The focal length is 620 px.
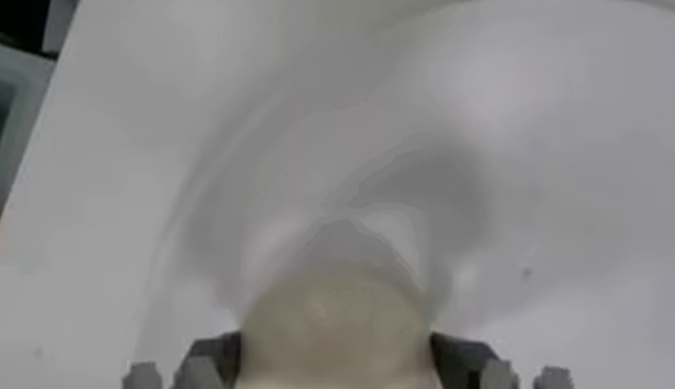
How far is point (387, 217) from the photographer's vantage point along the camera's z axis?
0.829ft

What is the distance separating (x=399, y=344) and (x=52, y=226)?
0.15 m

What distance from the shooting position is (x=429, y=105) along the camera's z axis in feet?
0.82

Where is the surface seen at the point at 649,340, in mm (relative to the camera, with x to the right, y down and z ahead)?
(123, 58, 249)

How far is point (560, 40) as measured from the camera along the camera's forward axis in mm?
247

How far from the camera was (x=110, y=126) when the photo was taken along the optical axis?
26.7 centimetres

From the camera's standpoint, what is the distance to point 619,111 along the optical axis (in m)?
0.25

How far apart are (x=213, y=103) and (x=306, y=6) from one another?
5.9cm

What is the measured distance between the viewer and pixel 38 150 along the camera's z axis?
0.27 meters

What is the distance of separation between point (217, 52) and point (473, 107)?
11.3 cm

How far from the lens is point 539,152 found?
25.4 centimetres

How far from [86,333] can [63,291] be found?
0.80 inches

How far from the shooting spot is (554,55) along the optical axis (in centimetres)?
24.8

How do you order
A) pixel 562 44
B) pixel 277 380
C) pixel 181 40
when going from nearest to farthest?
pixel 277 380 < pixel 562 44 < pixel 181 40

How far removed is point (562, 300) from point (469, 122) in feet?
0.26

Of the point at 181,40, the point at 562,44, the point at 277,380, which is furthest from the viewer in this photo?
the point at 181,40

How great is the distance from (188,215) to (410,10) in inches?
5.17

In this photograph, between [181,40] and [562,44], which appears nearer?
[562,44]

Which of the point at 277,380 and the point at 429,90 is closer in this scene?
the point at 277,380

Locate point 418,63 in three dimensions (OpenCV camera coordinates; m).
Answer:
(0.031, -0.051, 0.247)

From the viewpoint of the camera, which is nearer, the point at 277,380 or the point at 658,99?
the point at 277,380

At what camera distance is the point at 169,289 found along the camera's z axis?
23.5cm

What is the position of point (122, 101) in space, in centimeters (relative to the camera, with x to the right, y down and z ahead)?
(-9.5, -4.1, 26.9)
